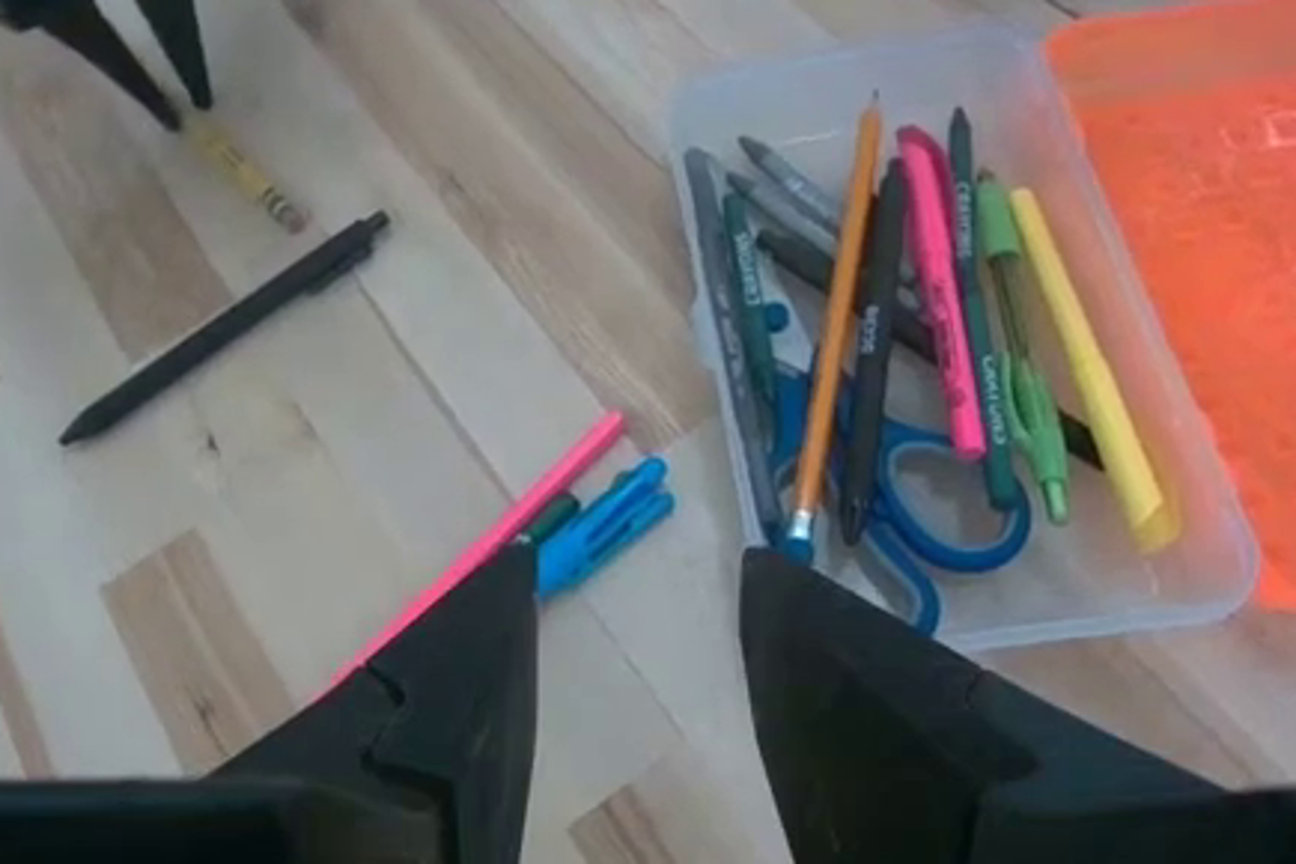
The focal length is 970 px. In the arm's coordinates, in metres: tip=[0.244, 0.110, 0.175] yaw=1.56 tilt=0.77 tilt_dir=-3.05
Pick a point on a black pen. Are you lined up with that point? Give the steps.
Black pen: pixel (338, 257)
Where the gripper would land, going straight down: (646, 740)
Error right in the picture ≈ -0.112 m
Error up in the picture ≈ 0.176 m
Picture right, in the arm's axes = (cos(yaw), sin(yaw)) = (cos(1.56), sin(1.56)) = (0.011, 1.000)
Picture up, in the arm's axes = (-sin(yaw), cos(yaw)) = (-1.000, 0.011)
Move = error right * picture right + error up * picture up = -0.112 * (0.011, 1.000) + 0.176 * (-1.000, 0.011) = (-0.177, -0.110) m
Target = tip + move = (0.244, 0.110) + (-0.177, -0.110) = (0.067, 0.000) m
Distance to move = sqrt((-0.177)^2 + (-0.110)^2) = 0.208 m
Lined up (within 0.02 m)? 0.208 >= 0.02, so no
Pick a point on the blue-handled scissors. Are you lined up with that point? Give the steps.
Blue-handled scissors: pixel (907, 543)
Where the gripper would land, going straight down: (646, 740)
Error right in the picture ≈ 0.080 m
Error up in the picture ≈ 0.055 m
Picture right, in the arm's axes = (cos(yaw), sin(yaw)) = (cos(1.56), sin(1.56)) = (0.011, 1.000)
Picture up, in the arm's axes = (-sin(yaw), cos(yaw)) = (-1.000, 0.011)
Move = error right * picture right + error up * picture up = 0.080 * (0.011, 1.000) + 0.055 * (-1.000, 0.011) = (-0.054, 0.081) m
Target = tip + move = (0.244, 0.110) + (-0.054, 0.081) = (0.190, 0.191) m
Distance to move = sqrt((-0.054)^2 + 0.081^2) = 0.097 m
Lined up (within 0.02 m)? 0.097 >= 0.02, so no
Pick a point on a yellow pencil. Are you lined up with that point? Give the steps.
Yellow pencil: pixel (1151, 513)
Where the gripper would land, going straight down: (646, 740)
Error right in the picture ≈ 0.145 m
Error up in the picture ≈ 0.058 m
Picture right, in the arm's axes = (cos(yaw), sin(yaw)) = (cos(1.56), sin(1.56)) = (0.011, 1.000)
Picture up, in the arm's axes = (-sin(yaw), cos(yaw)) = (-1.000, 0.011)
Move = error right * picture right + error up * picture up = 0.145 * (0.011, 1.000) + 0.058 * (-1.000, 0.011) = (-0.056, 0.146) m
Target = tip + move = (0.244, 0.110) + (-0.056, 0.146) = (0.188, 0.256) m
Distance to move = sqrt((-0.056)^2 + 0.146^2) = 0.156 m
Lined up (within 0.02 m)? 0.156 >= 0.02, so no
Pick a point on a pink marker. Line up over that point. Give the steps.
Pink marker: pixel (925, 162)
Where the gripper would land, going straight down: (646, 740)
Error right in the picture ≈ 0.106 m
Error up in the picture ≈ 0.195 m
Picture right, in the arm's axes = (cos(yaw), sin(yaw)) = (cos(1.56), sin(1.56)) = (0.011, 1.000)
Picture up, in the arm's axes = (-sin(yaw), cos(yaw)) = (-1.000, 0.011)
Move = error right * picture right + error up * picture up = 0.106 * (0.011, 1.000) + 0.195 * (-1.000, 0.011) = (-0.194, 0.108) m
Target = tip + move = (0.244, 0.110) + (-0.194, 0.108) = (0.050, 0.218) m
Distance to move = sqrt((-0.194)^2 + 0.108^2) = 0.222 m
Lined up to begin with (within 0.02 m)? 0.222 >= 0.02, so no
